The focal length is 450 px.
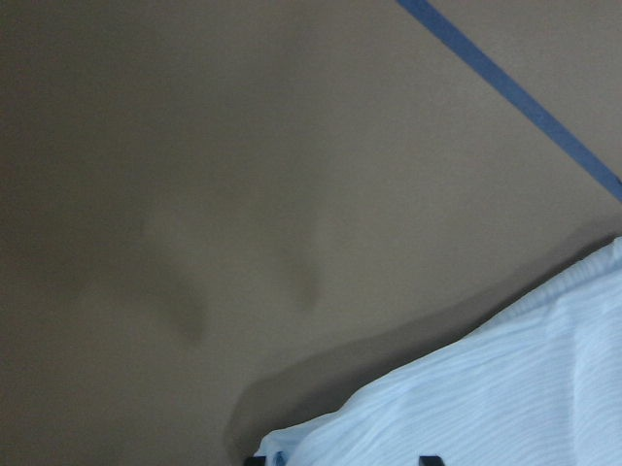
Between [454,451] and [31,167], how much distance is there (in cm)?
23.9

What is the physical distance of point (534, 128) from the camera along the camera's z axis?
23.0 cm

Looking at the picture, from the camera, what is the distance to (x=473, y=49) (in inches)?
8.48

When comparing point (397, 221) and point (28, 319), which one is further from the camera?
point (397, 221)

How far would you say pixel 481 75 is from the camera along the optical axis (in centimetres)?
21.8

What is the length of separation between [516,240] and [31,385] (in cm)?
22.9

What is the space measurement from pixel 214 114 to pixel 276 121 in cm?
2.6

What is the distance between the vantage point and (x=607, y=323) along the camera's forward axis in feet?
0.848

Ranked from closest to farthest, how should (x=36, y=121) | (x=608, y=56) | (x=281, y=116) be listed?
1. (x=36, y=121)
2. (x=281, y=116)
3. (x=608, y=56)

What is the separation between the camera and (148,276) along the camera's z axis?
0.184 meters

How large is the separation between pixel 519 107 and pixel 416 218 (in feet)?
0.256

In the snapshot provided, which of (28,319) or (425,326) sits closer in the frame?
(28,319)

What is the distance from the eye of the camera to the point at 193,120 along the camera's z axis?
0.183 metres

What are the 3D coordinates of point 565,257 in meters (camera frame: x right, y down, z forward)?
(0.137, 0.012, 0.244)

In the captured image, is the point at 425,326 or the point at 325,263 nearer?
the point at 325,263

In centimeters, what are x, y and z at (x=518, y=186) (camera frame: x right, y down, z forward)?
(10.7, -2.5, 23.4)

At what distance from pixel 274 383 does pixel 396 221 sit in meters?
0.094

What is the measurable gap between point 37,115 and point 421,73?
0.530ft

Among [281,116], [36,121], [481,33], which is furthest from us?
[481,33]

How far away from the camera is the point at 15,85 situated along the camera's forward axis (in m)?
0.163

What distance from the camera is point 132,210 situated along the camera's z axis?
18.0cm

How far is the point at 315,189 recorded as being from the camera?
20.2 cm

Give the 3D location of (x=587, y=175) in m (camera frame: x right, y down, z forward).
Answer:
(0.150, -0.033, 0.244)
